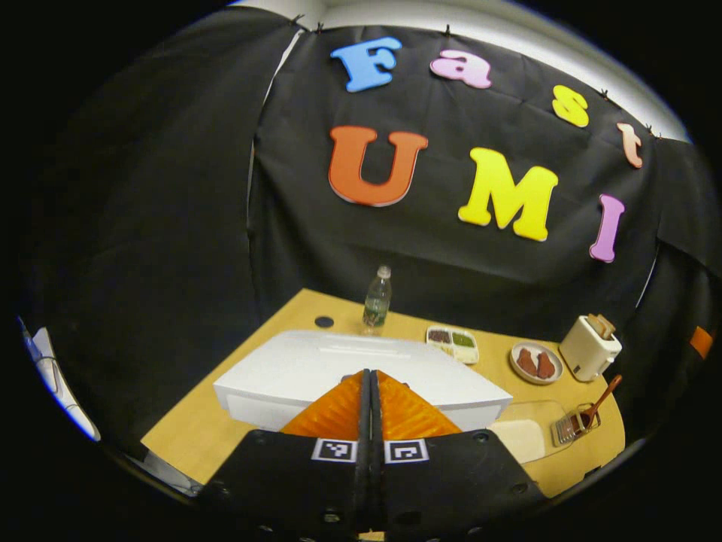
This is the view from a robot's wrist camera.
The divided food tray at [453, 343] and the spot at [310, 273] are 52.2 cm apart.
The camera is separated from the spot at [452, 157] by 62.1 cm.
The camera is separated from the divided food tray at [453, 343] by 56.0 cm.
The range from the camera to the spot at [310, 273] is 80.8 cm.
